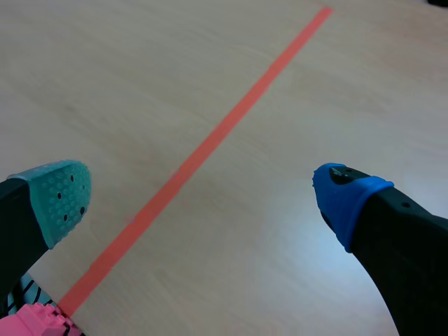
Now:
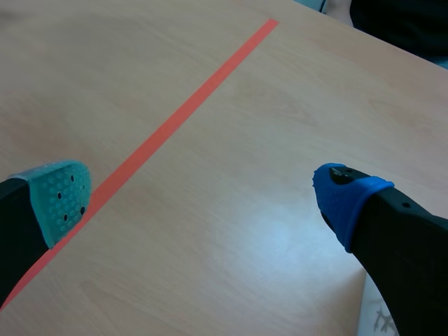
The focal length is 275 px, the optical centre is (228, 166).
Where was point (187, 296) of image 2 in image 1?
[248, 288]
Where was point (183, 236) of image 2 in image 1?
[242, 230]
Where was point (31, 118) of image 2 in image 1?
[105, 123]
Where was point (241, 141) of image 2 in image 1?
[298, 136]
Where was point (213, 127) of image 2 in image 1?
[269, 123]
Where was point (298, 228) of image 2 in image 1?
hidden
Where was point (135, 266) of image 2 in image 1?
[198, 257]
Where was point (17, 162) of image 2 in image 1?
[96, 162]
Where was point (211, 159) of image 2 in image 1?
[267, 154]
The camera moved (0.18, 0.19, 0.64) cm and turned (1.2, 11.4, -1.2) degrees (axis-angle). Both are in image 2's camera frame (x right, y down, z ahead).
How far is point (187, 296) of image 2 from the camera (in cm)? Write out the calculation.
Match in image 1: (248, 288)
Lens distortion: small
Corrected for the turn = (248, 288) rotated by (-1.2, -11.4, 1.2) degrees = (190, 296)
Disparity in x = 190 - 187 = 3 px, too small to triangulate
Estimated depth ≈ 27.0 cm
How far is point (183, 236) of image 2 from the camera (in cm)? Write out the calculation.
Match in image 1: (242, 230)
Lens distortion: small
Corrected for the turn = (242, 230) rotated by (-1.2, -11.4, 1.2) degrees = (185, 237)
Disparity in x = 185 - 183 = 2 px, too small to triangulate
Estimated depth ≈ 29.8 cm
